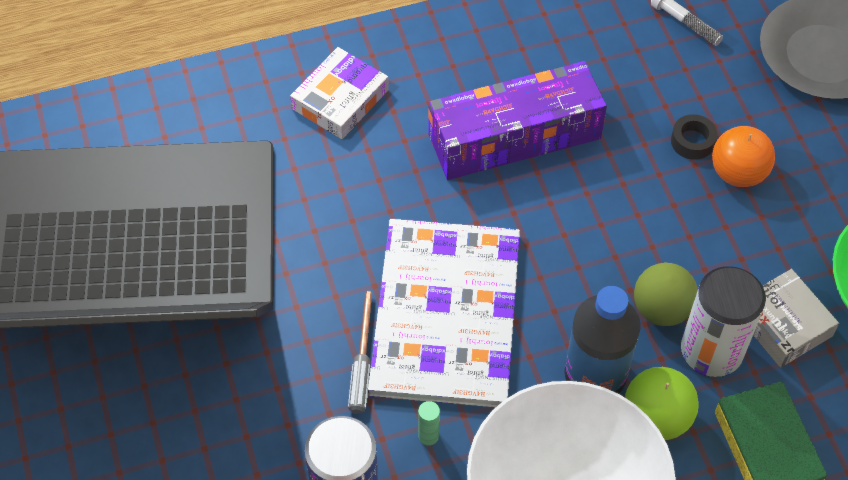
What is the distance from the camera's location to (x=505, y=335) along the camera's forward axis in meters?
1.54

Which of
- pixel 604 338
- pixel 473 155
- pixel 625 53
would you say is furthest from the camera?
pixel 625 53

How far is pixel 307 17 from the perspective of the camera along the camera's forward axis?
9.094 feet

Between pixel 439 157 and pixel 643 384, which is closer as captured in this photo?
pixel 643 384

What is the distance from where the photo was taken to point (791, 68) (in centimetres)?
173.9

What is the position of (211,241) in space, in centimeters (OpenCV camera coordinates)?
(-23.1, 0.2, 160.3)

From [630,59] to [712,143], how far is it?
159 millimetres

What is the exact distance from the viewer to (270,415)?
4.944 feet

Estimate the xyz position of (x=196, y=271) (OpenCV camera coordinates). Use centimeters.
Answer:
(-24.5, 3.4, 158.2)

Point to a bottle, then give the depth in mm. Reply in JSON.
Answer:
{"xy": [603, 340], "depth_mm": 1420}

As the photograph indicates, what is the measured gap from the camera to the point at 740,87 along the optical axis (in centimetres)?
173.2

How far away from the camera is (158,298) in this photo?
156.5 centimetres

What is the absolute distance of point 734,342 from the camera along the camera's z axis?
1.46 meters

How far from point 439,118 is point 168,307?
36.7cm

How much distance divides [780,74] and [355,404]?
64.5cm

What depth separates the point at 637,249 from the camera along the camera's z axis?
1614mm

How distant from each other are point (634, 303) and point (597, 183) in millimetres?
158

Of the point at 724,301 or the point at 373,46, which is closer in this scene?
the point at 724,301

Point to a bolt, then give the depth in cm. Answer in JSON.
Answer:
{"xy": [688, 20], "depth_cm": 176.3}
